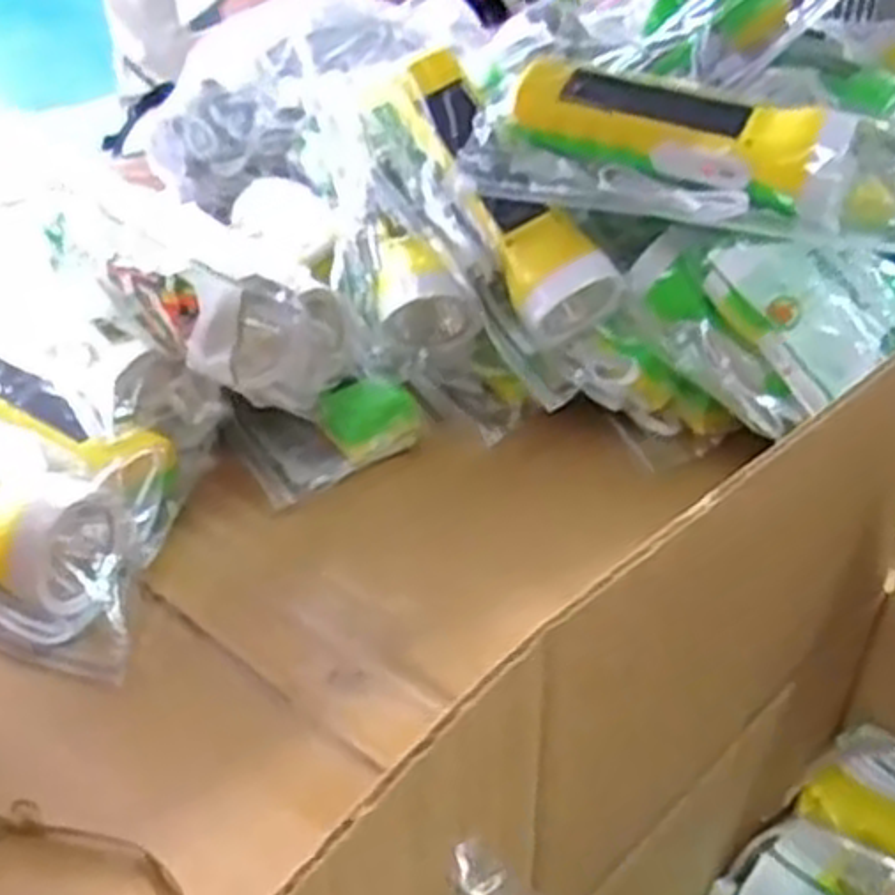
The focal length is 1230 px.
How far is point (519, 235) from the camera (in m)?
0.600
